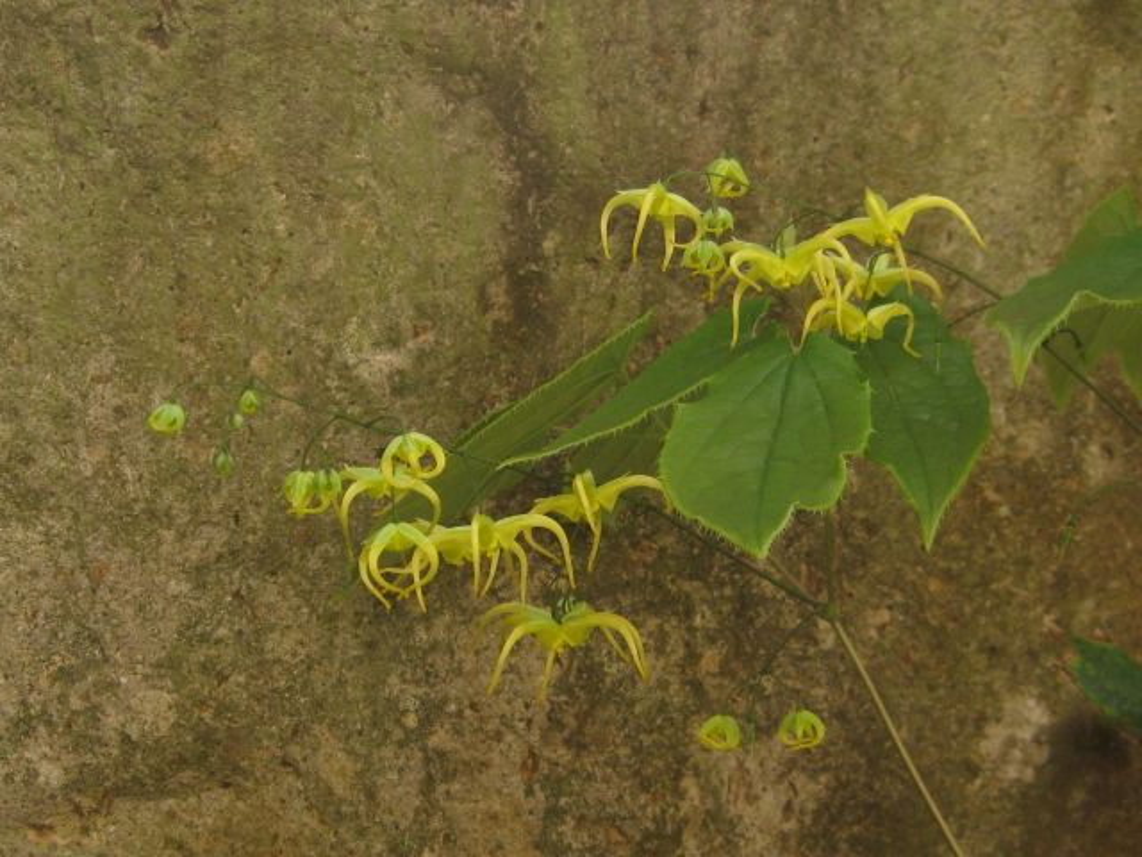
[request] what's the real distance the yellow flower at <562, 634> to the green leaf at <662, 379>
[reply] 70 millimetres.
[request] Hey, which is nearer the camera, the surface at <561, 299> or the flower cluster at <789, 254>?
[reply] The flower cluster at <789, 254>.
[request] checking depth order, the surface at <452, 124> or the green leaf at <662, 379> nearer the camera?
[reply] The green leaf at <662, 379>.
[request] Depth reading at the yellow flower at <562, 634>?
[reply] 517 millimetres.
